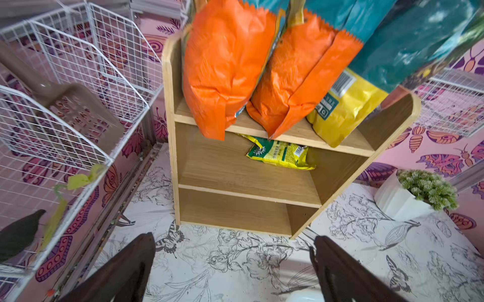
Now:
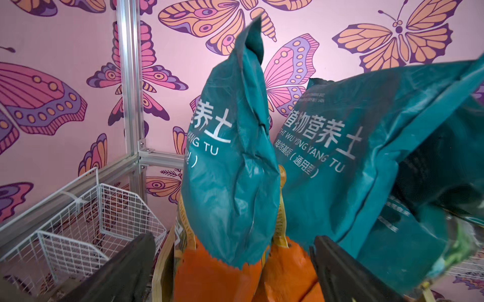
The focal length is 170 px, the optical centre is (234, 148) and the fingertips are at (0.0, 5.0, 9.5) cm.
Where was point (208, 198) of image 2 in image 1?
out of view
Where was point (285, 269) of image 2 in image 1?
[297, 47]
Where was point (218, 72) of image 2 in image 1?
out of view
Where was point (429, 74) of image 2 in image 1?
out of view
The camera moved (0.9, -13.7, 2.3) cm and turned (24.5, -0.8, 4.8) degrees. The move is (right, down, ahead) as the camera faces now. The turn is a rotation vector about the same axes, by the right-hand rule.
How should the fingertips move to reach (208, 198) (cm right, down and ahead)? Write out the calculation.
Match in image 1: out of view, so can't triangulate
Estimated depth: about 15.9 cm
Right of the camera: about -2.5 cm
Down from the camera: about 4.5 cm
Offset = (right, down, depth) - fingertips = (-2.5, 4.5, 15.9) - (0.0, 5.0, 9.5) = (-2.5, -0.5, 6.4) cm
Between the fingers? no
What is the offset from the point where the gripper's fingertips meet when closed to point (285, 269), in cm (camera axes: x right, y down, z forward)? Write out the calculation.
Match in image 1: (297, 47)
Lens distortion: small, but non-square pixels can throw off triangulation
Estimated depth: about 17.2 cm
Right of the camera: about 5.2 cm
Down from the camera: about 11.5 cm
Offset = (right, down, depth) - fingertips = (5.2, 11.5, 17.2) - (0.0, 5.0, 9.5) = (5.2, 6.5, 7.7) cm
Between the fingers? no
